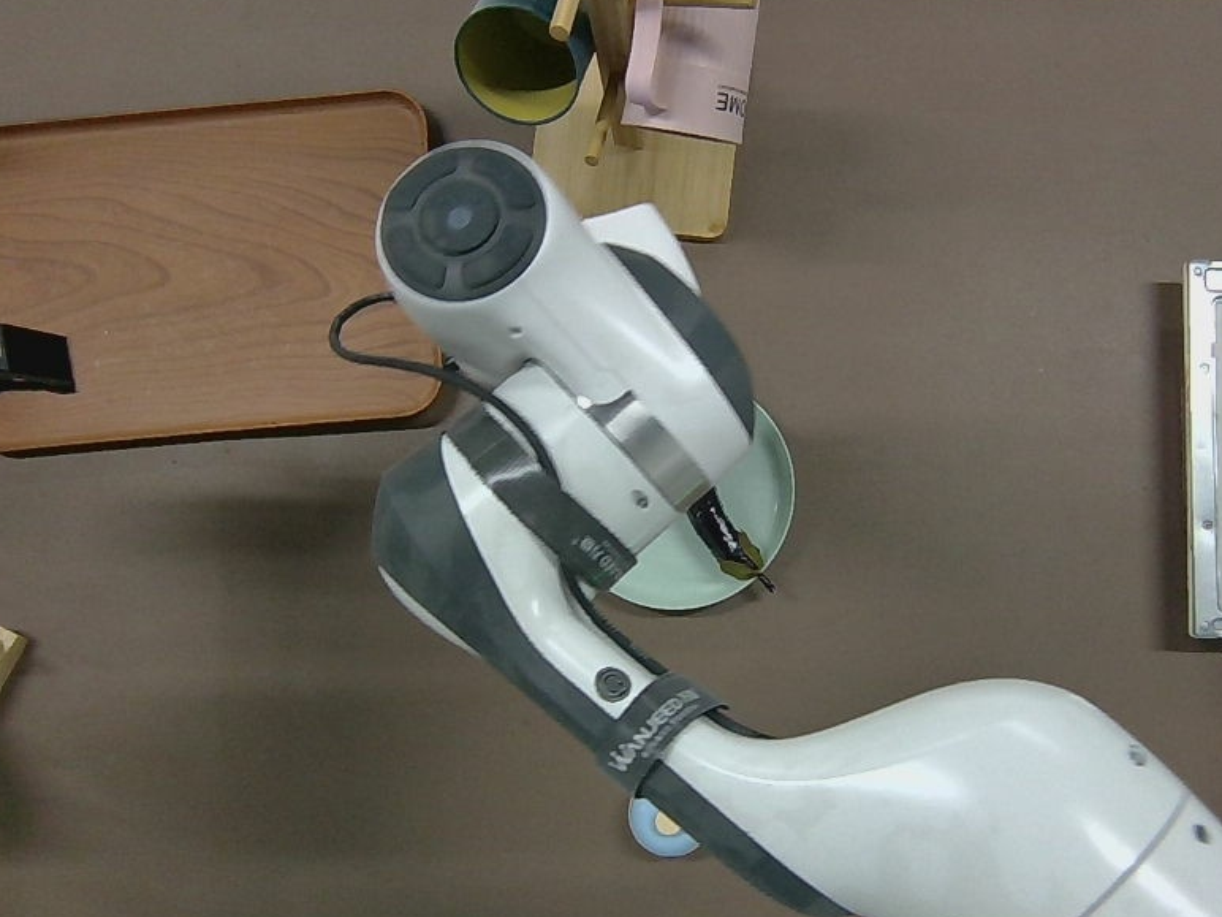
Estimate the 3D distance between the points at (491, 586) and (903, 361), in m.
0.521
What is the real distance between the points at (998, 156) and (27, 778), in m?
0.899
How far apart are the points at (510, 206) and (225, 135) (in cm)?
59.7
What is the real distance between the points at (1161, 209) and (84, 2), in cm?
89.2
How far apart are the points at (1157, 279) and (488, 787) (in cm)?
66.5
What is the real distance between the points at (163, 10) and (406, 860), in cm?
70.8
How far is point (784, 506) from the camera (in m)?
0.845
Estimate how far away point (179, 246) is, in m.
0.856
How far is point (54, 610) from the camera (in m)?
0.842
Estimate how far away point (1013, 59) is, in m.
0.883
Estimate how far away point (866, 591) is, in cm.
84.7
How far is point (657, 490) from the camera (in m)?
0.436
